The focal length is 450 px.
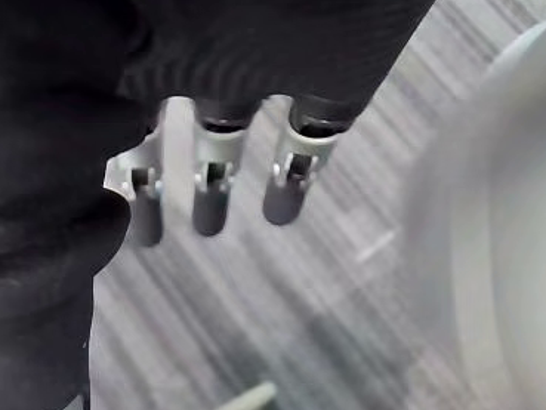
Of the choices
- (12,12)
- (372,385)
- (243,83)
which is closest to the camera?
(12,12)

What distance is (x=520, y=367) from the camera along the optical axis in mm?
197

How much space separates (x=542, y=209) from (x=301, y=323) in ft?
1.856

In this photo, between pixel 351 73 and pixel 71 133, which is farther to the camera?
pixel 351 73

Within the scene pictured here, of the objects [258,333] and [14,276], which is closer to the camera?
[14,276]

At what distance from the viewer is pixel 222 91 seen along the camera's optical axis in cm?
9.0

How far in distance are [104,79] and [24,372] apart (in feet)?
0.135

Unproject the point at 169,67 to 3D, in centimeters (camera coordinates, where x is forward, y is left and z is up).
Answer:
(7.6, 1.7, 2.2)

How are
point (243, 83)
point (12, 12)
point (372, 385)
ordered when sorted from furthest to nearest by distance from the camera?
point (372, 385) → point (243, 83) → point (12, 12)

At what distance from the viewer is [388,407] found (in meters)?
0.673

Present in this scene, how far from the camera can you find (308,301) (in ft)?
2.371

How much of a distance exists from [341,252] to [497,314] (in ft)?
1.717

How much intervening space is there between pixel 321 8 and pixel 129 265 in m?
0.765

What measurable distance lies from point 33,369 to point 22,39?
43 mm

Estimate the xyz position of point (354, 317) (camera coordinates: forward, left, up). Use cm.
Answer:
(70.5, -12.7, -17.6)

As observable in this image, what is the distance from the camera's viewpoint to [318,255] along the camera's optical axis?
733mm

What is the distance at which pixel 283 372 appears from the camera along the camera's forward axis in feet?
2.324

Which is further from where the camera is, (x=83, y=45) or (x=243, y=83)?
(x=243, y=83)

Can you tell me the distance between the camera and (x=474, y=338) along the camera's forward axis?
0.214 metres

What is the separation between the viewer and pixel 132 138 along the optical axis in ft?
0.199

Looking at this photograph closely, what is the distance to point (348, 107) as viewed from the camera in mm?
127

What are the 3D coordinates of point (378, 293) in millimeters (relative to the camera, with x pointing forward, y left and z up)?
(706, -161, -138)

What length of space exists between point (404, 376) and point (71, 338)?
700 millimetres
